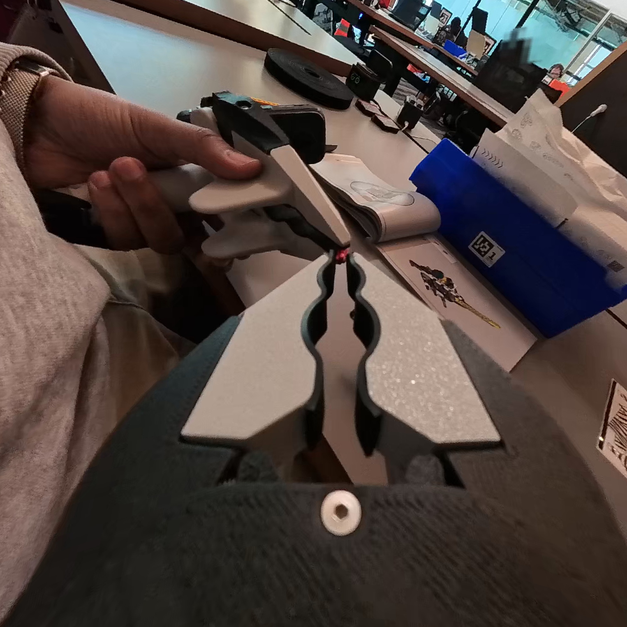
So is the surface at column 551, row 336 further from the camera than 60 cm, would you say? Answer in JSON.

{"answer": false}

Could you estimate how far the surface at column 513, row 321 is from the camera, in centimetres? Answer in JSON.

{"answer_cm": 37.3}

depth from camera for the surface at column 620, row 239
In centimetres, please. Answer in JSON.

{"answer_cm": 29.7}

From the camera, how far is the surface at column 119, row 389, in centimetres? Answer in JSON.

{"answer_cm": 19.1}

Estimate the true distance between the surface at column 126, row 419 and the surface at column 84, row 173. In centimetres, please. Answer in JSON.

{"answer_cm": 18.3}

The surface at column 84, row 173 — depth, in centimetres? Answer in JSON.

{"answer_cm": 19.5}

